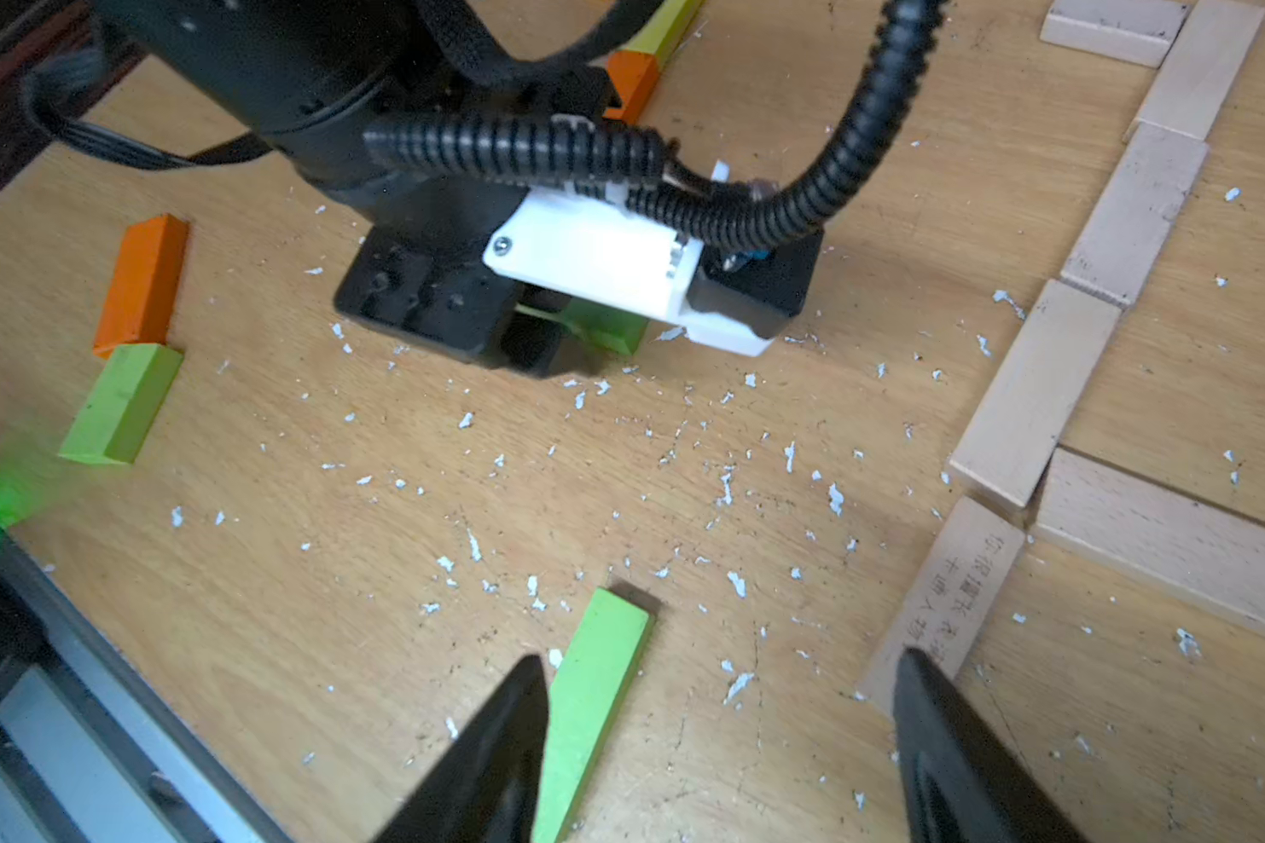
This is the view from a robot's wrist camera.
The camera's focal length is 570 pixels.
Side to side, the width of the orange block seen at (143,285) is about 4 centimetres.
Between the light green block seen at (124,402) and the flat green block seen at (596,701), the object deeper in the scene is the light green block.
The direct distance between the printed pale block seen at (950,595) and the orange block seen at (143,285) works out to 45 centimetres.
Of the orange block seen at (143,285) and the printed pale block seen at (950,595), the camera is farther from the orange block.
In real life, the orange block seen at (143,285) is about 8 centimetres long.
